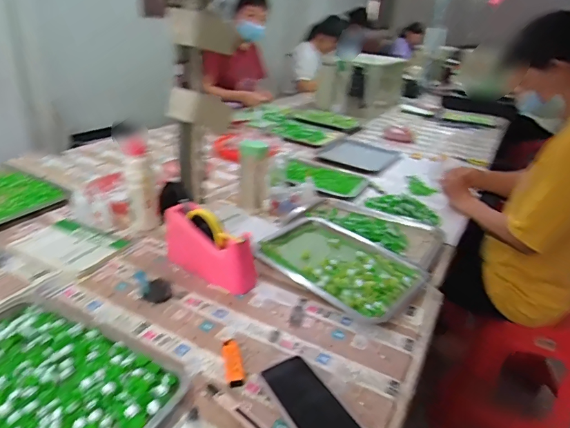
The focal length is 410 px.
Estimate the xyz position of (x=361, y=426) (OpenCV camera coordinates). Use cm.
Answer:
(9.6, 26.9, 51.8)

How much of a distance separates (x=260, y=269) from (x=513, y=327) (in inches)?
33.32

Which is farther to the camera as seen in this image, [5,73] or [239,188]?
[5,73]

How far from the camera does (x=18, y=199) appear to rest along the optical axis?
1.01 meters

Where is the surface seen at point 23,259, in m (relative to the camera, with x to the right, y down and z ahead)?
(-0.515, 0.090, 0.808)

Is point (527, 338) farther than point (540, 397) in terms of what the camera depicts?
No

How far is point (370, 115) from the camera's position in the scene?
2214mm

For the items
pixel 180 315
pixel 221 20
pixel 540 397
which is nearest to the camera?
pixel 180 315

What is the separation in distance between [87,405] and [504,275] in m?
1.04

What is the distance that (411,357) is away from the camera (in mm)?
643

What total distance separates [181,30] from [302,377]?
66.4 cm

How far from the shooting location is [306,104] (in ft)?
8.36

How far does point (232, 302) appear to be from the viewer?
28.26 inches

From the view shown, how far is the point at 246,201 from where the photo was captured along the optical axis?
1107 mm

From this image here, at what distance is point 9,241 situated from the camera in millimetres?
865

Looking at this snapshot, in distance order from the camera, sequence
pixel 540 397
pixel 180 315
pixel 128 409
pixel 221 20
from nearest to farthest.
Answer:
pixel 128 409, pixel 180 315, pixel 221 20, pixel 540 397

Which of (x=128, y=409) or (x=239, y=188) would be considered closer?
(x=128, y=409)

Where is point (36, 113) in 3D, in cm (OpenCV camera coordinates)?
(-130.0, -52.5, 214.1)

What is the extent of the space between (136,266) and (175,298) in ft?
0.43

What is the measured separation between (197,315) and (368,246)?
38.9 cm

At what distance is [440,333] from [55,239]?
114.5 centimetres

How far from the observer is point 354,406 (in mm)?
551

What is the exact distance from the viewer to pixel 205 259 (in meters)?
0.76
